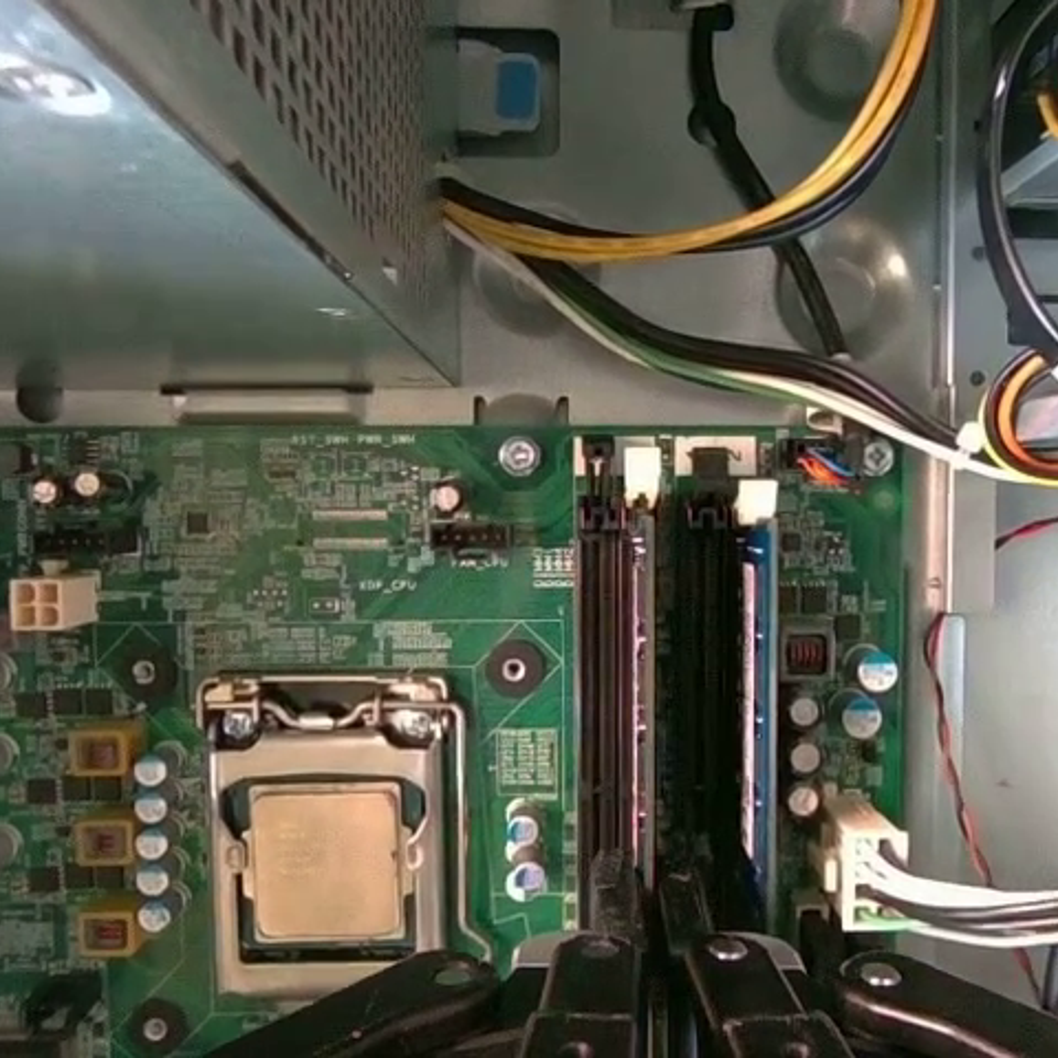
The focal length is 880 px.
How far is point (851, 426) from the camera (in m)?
0.174
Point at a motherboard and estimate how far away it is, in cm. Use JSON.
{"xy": [278, 710], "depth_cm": 17.6}
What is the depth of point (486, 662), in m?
0.179
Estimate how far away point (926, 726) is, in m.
0.190
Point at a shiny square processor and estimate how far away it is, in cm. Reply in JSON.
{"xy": [322, 880], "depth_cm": 17.6}
